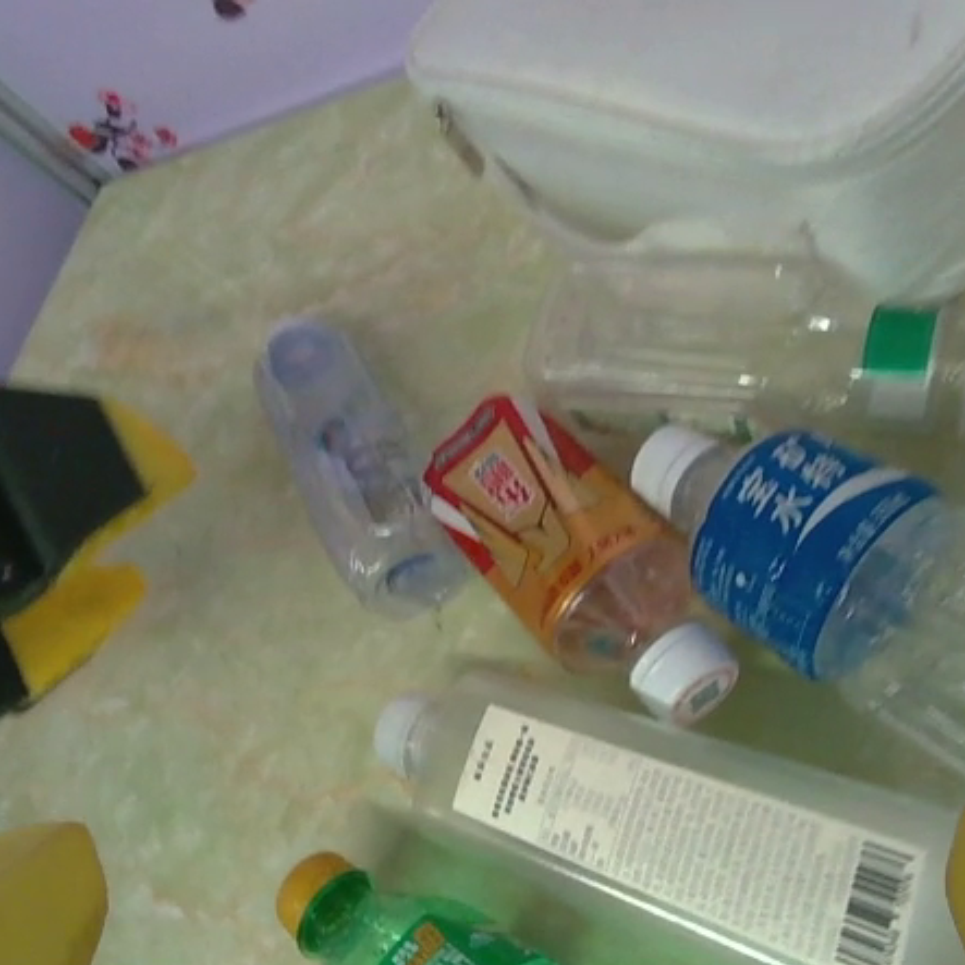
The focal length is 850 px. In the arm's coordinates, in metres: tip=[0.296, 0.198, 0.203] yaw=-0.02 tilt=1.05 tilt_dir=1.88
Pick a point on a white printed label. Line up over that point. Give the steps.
White printed label: at (794, 881)
Spot straight below the gripper: (815, 933)
Gap right in the image ~ -0.003 m
Gap up in the image ~ 0.011 m
Image right, in the arm's axes = (cos(yaw), sin(yaw)) = (cos(-0.02), sin(-0.02)) = (1.000, -0.020)
Image up, in the arm's axes = (-sin(yaw), cos(yaw)) = (0.020, 1.000)
Move = gap right * image right + gap up * image up = -0.003 * (1.000, -0.020) + 0.011 * (0.020, 1.000) = (-0.003, 0.011) m
Target = tip + move = (0.296, 0.198) + (-0.003, 0.011) = (0.293, 0.209) m
Length of the move = sqrt((-0.003)**2 + 0.011**2) = 0.011 m
Lined up before moving (within 0.02 m)? 0.011 < 0.02, so yes
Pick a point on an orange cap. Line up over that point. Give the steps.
Orange cap: at (319, 870)
Spot straight below the gripper: (815, 933)
Gap right in the image ~ -0.166 m
Gap up in the image ~ 0.030 m
Image right, in the arm's axes = (cos(yaw), sin(yaw)) = (cos(-0.02), sin(-0.02)) = (1.000, -0.020)
Image up, in the arm's axes = (-sin(yaw), cos(yaw)) = (0.020, 1.000)
Move = gap right * image right + gap up * image up = -0.166 * (1.000, -0.020) + 0.030 * (0.020, 1.000) = (-0.165, 0.033) m
Target = tip + move = (0.296, 0.198) + (-0.165, 0.033) = (0.131, 0.231) m
Length of the move = sqrt((-0.165)**2 + 0.033**2) = 0.168 m
Lined up before moving (within 0.02 m)? 0.168 >= 0.02, so no
